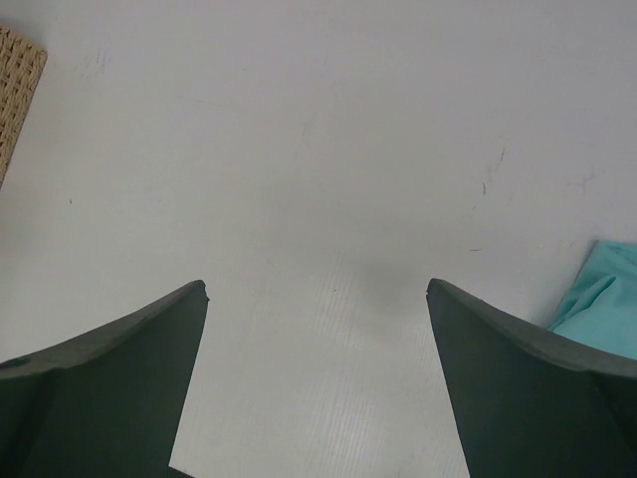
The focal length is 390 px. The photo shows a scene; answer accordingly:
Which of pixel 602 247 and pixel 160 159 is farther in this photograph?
pixel 160 159

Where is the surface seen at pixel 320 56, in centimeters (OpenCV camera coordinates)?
(0.1, -23.4, 48.0)

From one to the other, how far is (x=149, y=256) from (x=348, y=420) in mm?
315

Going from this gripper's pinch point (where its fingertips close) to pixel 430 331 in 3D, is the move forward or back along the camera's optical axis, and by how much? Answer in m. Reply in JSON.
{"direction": "forward", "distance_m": 0.273}

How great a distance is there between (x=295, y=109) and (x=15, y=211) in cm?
42.3

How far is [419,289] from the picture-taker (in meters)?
0.429

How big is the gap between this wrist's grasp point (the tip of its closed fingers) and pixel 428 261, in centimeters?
30.6

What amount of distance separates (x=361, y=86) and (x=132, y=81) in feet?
1.034

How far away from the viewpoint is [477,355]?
105mm

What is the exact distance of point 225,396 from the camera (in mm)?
458

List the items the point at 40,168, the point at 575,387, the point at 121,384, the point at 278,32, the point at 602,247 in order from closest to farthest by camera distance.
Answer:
the point at 575,387 → the point at 121,384 → the point at 602,247 → the point at 278,32 → the point at 40,168

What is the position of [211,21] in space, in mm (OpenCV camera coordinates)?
(-145, -298, 516)

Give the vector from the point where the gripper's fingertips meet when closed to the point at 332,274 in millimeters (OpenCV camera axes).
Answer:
(16, 17, 299)

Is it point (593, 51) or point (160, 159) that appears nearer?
point (593, 51)

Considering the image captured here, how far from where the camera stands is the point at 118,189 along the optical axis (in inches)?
20.24

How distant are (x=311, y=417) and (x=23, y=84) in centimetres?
58.8

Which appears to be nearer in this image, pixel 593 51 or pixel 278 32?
pixel 593 51

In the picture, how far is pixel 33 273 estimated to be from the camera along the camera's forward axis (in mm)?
527

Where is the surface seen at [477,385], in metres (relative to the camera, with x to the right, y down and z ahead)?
(0.043, 0.039, 0.106)

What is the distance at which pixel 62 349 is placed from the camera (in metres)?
0.084

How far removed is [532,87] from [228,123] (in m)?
0.361

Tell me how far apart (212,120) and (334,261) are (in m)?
0.242

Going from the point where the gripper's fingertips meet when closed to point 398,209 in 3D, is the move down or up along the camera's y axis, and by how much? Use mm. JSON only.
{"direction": "up", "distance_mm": 57}

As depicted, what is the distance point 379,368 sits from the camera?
42.8 cm

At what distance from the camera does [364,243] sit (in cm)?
44.6

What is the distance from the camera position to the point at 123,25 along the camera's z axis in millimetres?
542

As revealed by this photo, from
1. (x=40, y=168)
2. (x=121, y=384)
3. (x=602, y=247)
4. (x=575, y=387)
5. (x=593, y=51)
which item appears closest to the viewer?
(x=575, y=387)
